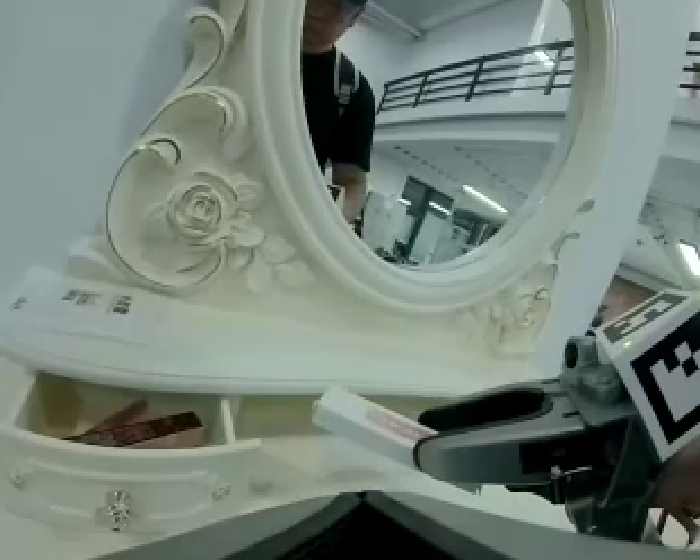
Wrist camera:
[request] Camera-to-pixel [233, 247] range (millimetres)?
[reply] The camera is 332 mm from pixel [233, 247].
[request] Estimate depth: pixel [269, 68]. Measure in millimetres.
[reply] Roughly 282 mm from the viewpoint.
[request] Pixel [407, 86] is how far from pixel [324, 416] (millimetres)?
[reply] Roughly 6345 mm.
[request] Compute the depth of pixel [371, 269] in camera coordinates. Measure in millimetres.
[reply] It's 394 mm away.
